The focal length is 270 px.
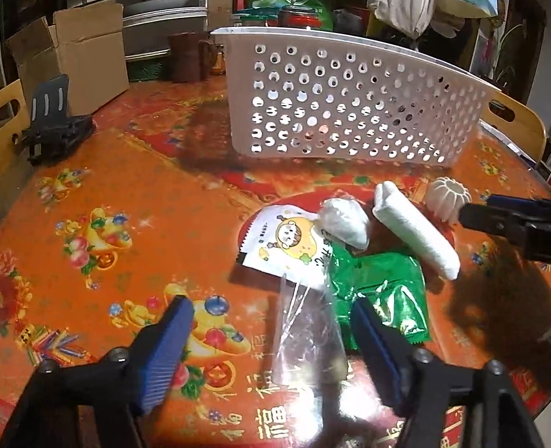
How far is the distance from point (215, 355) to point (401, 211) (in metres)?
0.135

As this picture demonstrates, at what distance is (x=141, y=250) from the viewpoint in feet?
0.562

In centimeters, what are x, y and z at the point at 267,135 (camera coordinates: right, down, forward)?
(-0.7, -7.7, 22.8)

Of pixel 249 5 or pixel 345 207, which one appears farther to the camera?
pixel 249 5

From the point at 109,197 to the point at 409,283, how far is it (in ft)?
0.800

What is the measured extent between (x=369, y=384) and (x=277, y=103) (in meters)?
0.205

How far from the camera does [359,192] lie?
0.235 m

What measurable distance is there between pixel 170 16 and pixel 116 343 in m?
0.631

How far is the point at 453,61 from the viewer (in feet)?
2.928

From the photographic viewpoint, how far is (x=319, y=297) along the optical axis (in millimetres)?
142

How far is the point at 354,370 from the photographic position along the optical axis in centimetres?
12.3

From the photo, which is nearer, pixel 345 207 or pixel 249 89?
pixel 345 207

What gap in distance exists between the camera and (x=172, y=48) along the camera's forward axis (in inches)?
17.43

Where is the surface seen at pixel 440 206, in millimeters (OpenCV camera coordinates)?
(137, -15, 196)

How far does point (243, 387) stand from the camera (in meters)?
0.115

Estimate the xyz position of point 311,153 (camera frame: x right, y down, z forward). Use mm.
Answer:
(33, -66, 246)

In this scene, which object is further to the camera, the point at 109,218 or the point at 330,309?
the point at 109,218

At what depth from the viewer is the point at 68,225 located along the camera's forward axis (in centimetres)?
18.2

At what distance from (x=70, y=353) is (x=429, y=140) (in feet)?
1.139

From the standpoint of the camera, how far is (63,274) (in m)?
0.148

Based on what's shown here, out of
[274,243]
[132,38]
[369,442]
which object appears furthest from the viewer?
[132,38]

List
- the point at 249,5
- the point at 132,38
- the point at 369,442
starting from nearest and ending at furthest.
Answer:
the point at 369,442
the point at 132,38
the point at 249,5

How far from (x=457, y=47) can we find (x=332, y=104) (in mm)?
1208
